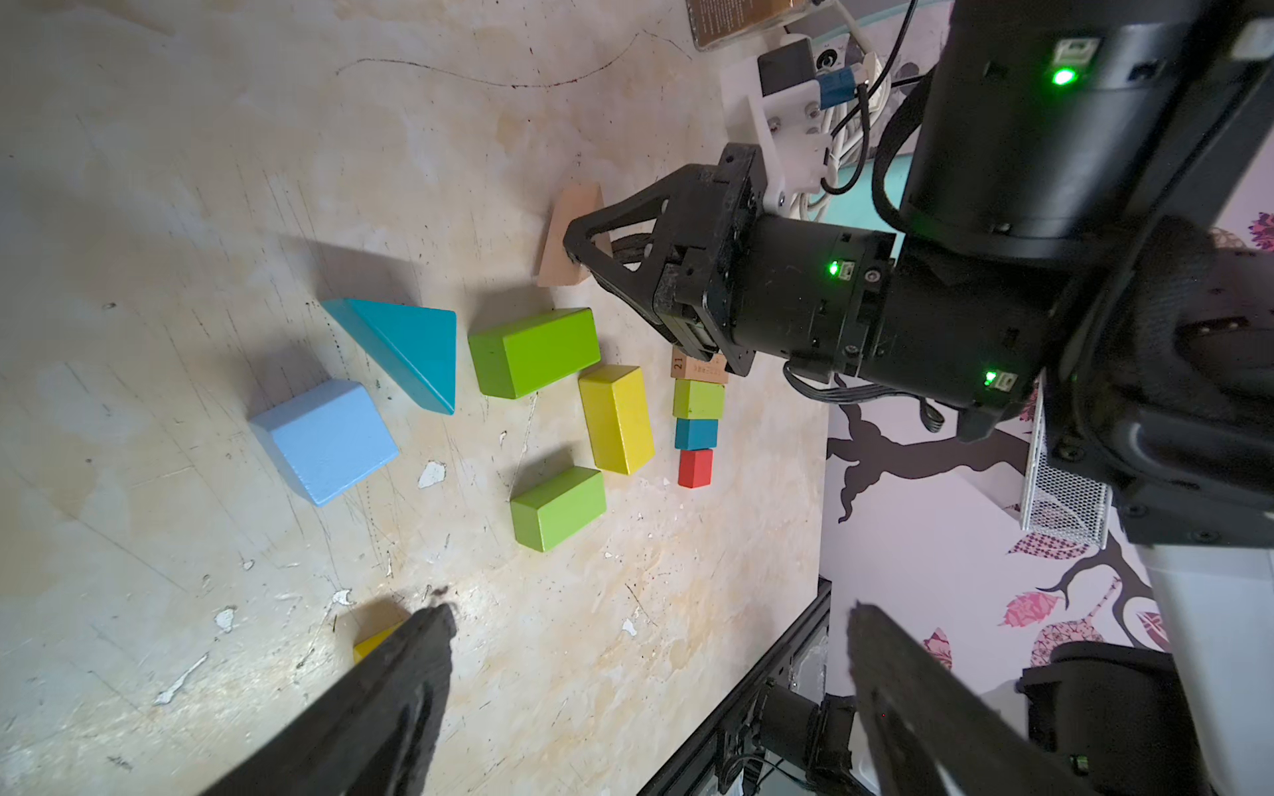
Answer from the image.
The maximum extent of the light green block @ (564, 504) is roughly 2.1 inches.
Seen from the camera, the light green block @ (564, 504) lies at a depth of 9.7 inches.
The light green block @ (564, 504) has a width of 1.2 inches.
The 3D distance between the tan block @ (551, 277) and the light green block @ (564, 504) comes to 4.7 inches.
